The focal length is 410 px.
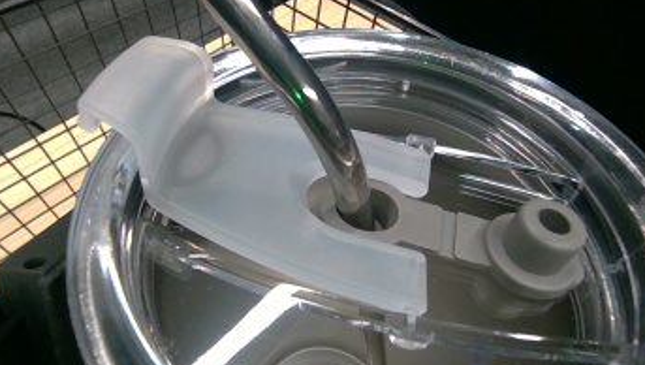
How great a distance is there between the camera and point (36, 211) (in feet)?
0.883

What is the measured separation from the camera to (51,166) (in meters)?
0.291

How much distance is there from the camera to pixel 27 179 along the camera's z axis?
0.274 metres

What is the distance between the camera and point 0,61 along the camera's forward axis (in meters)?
1.252

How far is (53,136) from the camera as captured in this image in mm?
302

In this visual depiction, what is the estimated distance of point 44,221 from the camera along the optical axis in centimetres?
26.5

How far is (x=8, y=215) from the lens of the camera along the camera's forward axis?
265 mm
